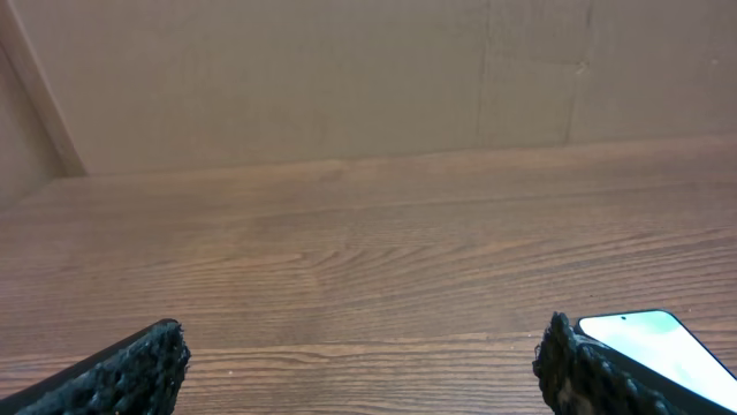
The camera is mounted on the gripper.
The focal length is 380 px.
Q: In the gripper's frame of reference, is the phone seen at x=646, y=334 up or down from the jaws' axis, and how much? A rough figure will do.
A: 13 cm down
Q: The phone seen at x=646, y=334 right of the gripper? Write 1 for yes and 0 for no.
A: 1
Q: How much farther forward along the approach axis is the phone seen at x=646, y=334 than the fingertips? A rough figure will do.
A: 13 cm
